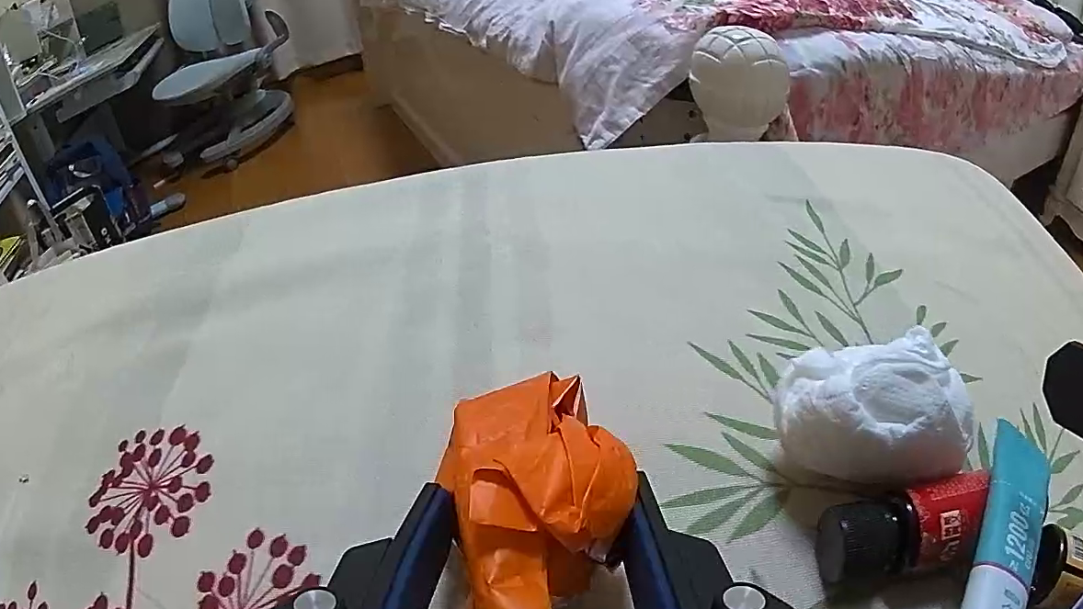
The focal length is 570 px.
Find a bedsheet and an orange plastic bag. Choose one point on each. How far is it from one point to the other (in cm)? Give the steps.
Bedsheet: at (165, 429), depth ~ 17.3 cm
Orange plastic bag: at (542, 487), depth ~ 9.7 cm
Difference across the image ~ 13.4 cm
Depth difference = 17.3 - 9.7 = 7.6 cm
Distance = sqrt(difference across the image**2 + depth difference**2) = sqrt(13.4**2 + 7.6**2) = 15.4 cm
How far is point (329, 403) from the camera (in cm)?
17.5
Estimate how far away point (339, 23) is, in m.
2.19
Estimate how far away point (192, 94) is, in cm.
158.1
